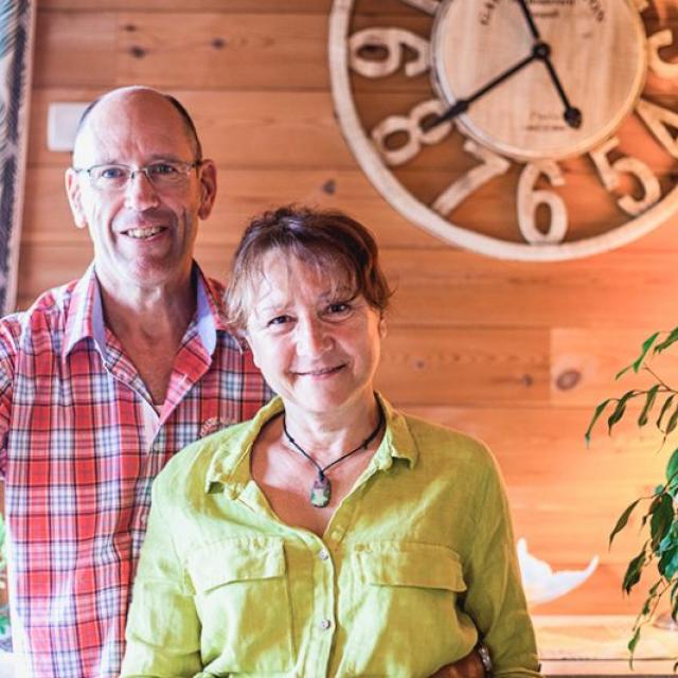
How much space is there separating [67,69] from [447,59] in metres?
0.79

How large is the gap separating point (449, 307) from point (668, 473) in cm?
88

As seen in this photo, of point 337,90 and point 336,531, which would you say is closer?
point 336,531

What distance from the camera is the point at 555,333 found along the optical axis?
7.26ft

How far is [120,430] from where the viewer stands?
152 centimetres

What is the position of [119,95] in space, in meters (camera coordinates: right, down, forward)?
(-0.32, -0.36, 1.56)

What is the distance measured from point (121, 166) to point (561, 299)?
1.05 metres

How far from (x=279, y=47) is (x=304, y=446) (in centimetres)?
115

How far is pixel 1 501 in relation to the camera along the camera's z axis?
2.17 meters

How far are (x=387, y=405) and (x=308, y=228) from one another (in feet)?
0.82

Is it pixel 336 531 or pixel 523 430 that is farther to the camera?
pixel 523 430

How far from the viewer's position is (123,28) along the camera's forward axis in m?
2.19

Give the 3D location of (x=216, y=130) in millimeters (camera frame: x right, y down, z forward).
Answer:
(-254, -432, 2193)

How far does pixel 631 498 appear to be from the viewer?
7.28ft

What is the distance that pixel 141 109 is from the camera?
5.06ft

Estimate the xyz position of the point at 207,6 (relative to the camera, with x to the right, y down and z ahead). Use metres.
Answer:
(-0.27, -0.69, 2.19)

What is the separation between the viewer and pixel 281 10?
2191 millimetres

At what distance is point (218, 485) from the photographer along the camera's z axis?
1.29m

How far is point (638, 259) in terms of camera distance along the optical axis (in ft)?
7.29

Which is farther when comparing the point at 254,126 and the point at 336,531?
the point at 254,126

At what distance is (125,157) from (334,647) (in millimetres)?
758
